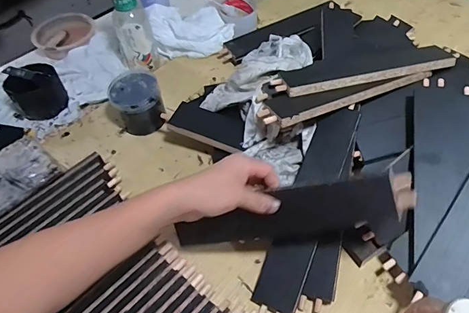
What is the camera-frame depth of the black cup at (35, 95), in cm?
69.2
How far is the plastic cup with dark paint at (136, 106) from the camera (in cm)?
66.5
